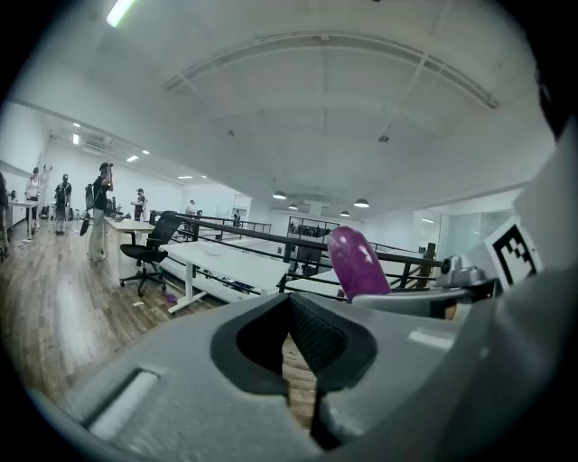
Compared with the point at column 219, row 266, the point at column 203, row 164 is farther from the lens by 2.17 meters.
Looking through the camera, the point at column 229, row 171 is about 4.14 meters away.
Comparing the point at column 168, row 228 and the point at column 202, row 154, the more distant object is the point at column 202, row 154.
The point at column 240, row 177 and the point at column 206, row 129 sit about 2.19 meters from each other.
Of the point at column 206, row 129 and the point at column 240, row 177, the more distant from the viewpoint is the point at column 240, row 177.
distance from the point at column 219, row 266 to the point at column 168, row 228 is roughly 1.53 meters
